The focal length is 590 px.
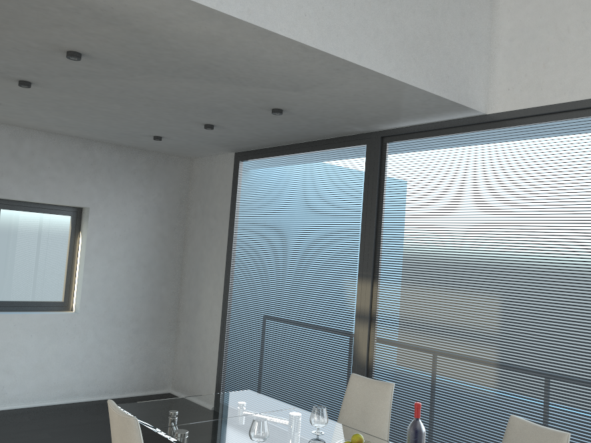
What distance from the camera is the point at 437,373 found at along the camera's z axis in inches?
162

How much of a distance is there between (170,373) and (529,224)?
4.57m

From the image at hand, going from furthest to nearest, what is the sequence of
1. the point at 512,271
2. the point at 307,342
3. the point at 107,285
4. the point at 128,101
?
the point at 107,285
the point at 307,342
the point at 128,101
the point at 512,271

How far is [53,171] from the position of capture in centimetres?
595

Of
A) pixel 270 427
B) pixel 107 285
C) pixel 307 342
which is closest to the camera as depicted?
pixel 270 427

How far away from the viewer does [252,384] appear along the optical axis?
224 inches

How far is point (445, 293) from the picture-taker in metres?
4.13

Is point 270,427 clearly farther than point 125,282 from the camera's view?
No

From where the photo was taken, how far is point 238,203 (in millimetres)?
6160

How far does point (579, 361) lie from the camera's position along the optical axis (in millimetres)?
3392

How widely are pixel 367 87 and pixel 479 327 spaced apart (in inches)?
68.5

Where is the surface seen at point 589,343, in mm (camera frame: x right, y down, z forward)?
(1668, 690, 3358)

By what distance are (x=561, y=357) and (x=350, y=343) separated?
171 cm

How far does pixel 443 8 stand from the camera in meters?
3.68

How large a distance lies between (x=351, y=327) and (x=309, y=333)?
1.65ft

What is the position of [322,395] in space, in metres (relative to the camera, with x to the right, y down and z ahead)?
(0.23, 1.46, 4.96)

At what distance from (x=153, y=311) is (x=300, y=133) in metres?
2.88

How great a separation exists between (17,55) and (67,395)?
3834 mm

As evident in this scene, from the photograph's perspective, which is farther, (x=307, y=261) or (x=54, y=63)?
(x=307, y=261)

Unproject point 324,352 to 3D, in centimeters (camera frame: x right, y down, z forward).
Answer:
(25, 110, 499)

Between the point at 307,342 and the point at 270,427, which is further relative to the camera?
the point at 307,342

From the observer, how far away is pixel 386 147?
469cm

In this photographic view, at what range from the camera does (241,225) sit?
6.05 metres
